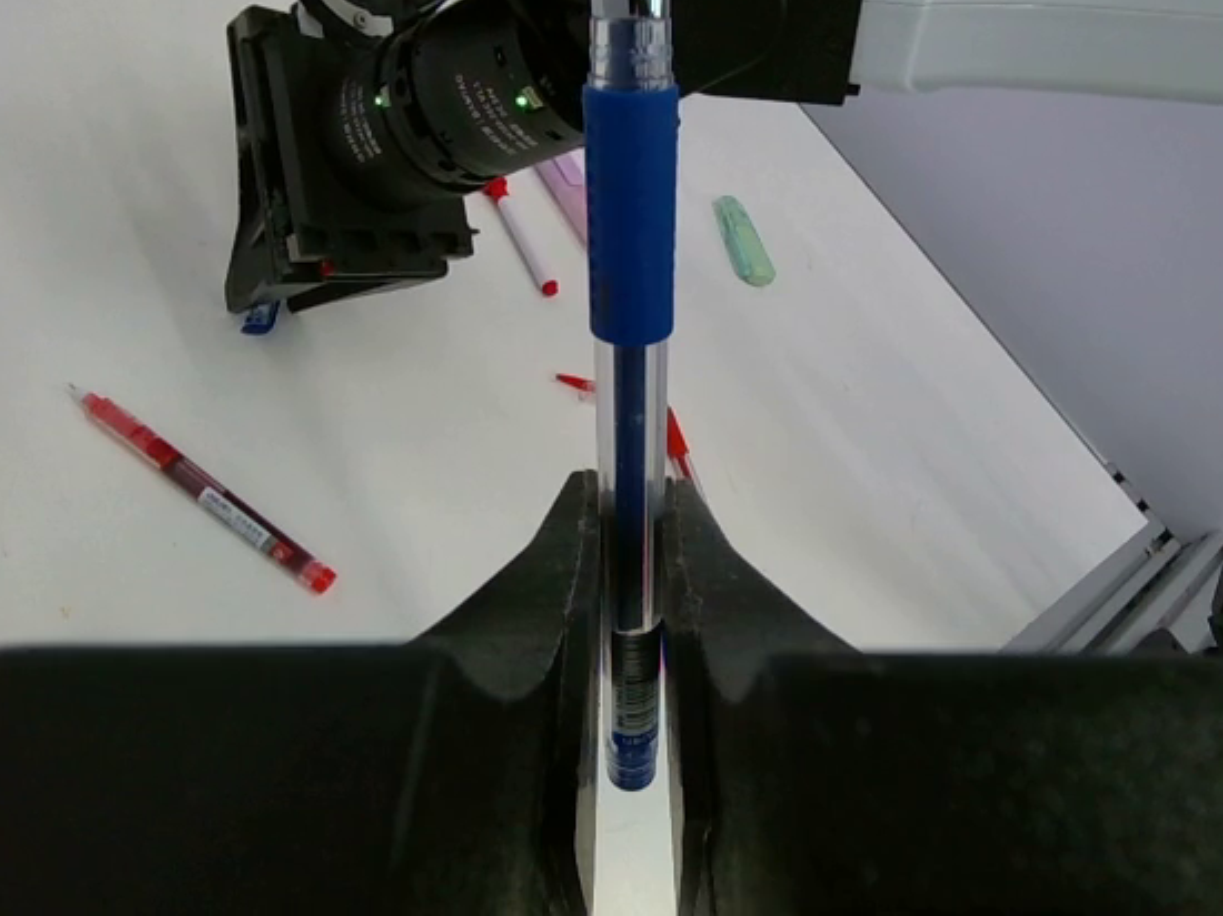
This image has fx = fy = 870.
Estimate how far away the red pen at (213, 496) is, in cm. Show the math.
Actual span ≈ 12.5 cm
Edges: (69, 385), (328, 586)
Span in pixels = √((328 - 69)² + (586 - 385)²) = 328 px
Distance from the camera = focal length · actual span / span in pixels = 870 · 12.5 / 328 = 33.2 cm
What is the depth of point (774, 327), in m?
0.591
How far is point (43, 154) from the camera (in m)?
0.383
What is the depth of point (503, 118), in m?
0.259
